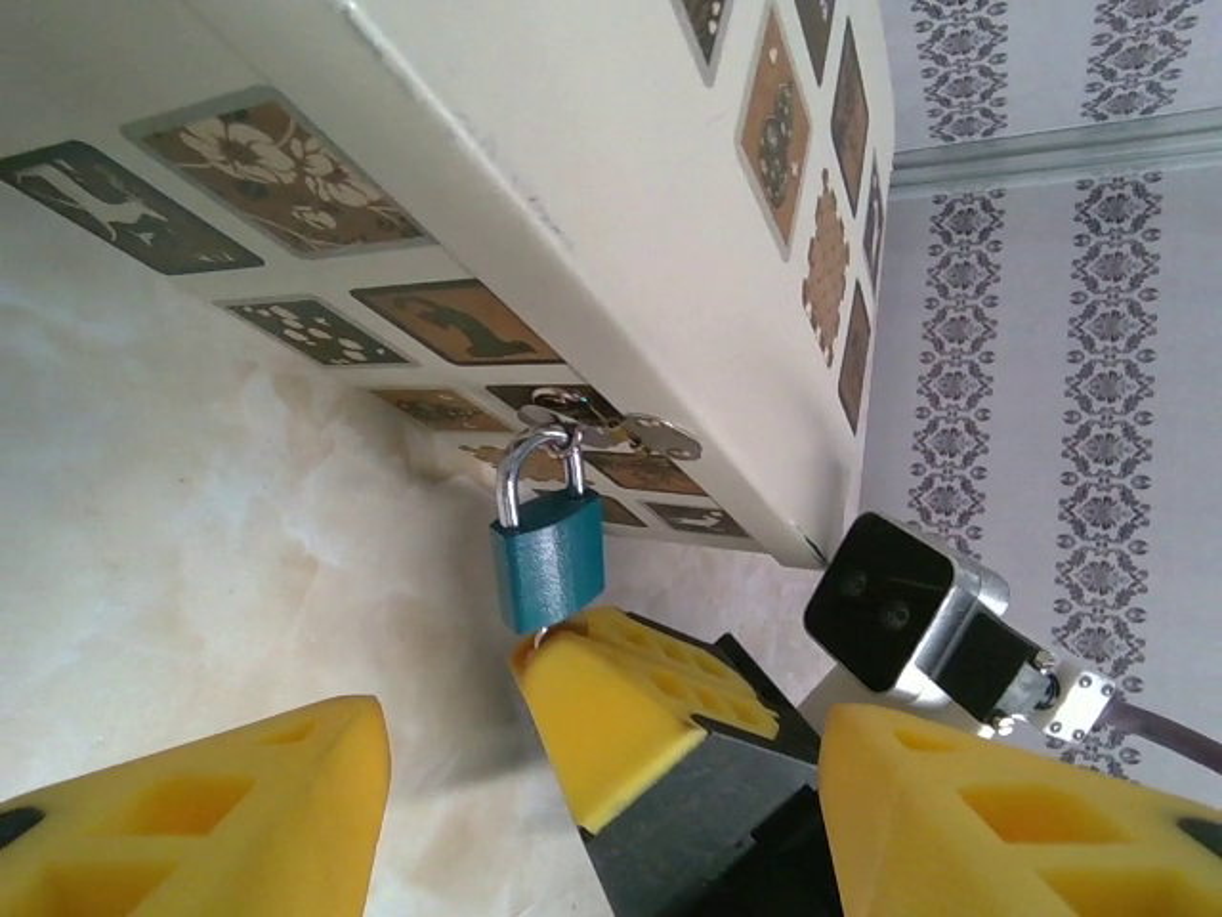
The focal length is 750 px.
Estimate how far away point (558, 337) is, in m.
0.11
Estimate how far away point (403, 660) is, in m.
0.19
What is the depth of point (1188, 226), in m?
0.69
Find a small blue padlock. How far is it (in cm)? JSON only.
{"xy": [548, 535], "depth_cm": 15.1}
